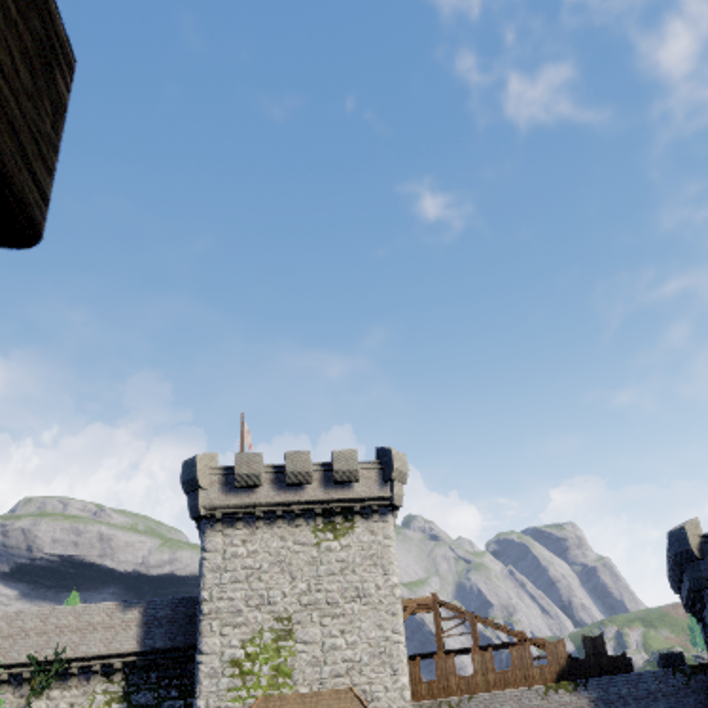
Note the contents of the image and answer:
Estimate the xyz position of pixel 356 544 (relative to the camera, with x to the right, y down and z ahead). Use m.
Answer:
(0.22, 10.21, 30.99)

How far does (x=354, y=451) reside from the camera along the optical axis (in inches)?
1299

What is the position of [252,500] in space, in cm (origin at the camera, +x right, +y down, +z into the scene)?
(-511, 788, 3163)

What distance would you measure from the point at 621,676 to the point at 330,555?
16.2 m

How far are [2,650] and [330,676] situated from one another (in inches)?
622

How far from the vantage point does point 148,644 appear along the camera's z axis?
30.0 m

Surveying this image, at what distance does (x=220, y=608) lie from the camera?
2886cm

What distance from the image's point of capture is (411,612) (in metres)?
34.5

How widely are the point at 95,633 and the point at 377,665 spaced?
14.2 meters

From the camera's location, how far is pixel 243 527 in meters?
31.3

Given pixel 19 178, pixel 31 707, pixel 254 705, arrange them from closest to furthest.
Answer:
pixel 19 178
pixel 254 705
pixel 31 707

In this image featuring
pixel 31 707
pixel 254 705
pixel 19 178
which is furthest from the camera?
pixel 31 707

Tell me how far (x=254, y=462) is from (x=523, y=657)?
17.6 meters

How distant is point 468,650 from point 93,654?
1940 centimetres

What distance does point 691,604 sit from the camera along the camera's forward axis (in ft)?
103

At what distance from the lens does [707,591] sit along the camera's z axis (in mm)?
26871

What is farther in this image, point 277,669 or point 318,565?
point 318,565

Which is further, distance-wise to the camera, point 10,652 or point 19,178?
point 10,652

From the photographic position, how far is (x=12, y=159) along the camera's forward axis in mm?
700

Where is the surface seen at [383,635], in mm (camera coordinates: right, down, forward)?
(1461, 14104, 28345)

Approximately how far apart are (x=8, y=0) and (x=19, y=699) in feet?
119

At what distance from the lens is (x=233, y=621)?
28.5m

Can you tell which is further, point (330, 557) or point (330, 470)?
point (330, 470)
